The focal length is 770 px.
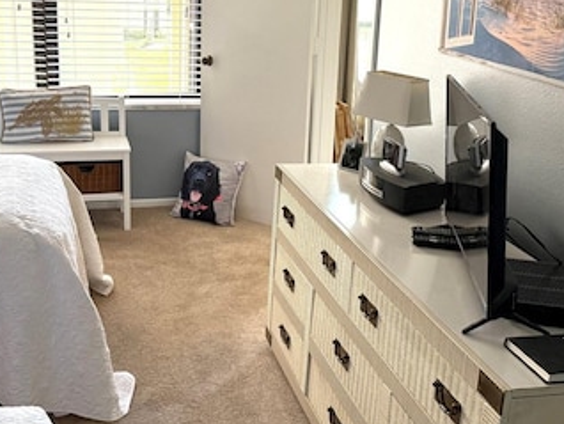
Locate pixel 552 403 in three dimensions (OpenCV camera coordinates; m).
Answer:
(0.51, 0.36, 1.51)

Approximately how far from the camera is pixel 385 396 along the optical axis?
2025 mm

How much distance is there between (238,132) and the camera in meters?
4.43

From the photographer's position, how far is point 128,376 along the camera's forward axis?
9.20 feet

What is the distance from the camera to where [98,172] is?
425cm

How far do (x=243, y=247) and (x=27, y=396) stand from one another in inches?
67.9

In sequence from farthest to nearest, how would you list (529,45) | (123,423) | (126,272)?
(126,272) > (123,423) > (529,45)

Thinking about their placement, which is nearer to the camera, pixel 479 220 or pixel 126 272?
pixel 479 220

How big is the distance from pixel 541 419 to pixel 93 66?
360 centimetres

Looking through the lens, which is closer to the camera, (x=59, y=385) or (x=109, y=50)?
(x=59, y=385)

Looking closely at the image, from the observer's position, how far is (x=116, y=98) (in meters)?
4.41

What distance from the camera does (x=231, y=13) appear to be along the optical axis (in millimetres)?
4278

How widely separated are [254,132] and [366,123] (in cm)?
97

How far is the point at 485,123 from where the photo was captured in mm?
1710

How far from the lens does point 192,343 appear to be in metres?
3.10

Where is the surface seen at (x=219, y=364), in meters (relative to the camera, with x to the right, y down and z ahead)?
(-0.24, 0.57, 2.96)

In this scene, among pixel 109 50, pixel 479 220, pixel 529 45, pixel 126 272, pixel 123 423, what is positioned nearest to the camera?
pixel 479 220

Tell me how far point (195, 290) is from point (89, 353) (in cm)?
106

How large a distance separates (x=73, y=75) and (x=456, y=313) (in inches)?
130

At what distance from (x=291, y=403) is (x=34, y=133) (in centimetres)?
229

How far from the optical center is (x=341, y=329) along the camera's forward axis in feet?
7.63

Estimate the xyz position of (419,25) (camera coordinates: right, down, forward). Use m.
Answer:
(0.53, -0.72, 2.95)

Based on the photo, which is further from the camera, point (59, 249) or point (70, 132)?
point (70, 132)
